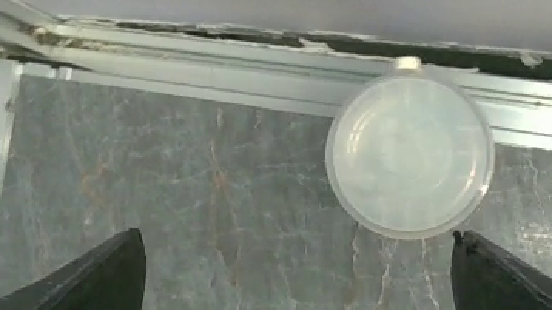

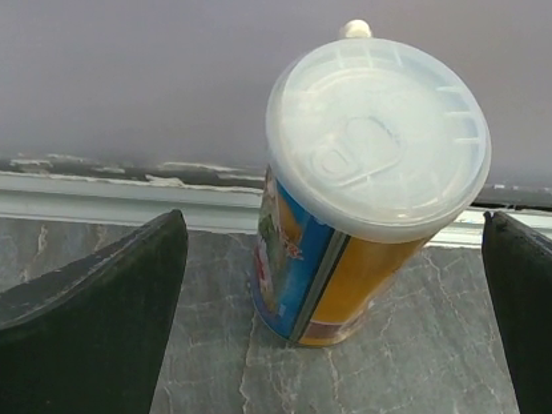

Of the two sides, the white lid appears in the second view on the right.
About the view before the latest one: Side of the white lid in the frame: right.
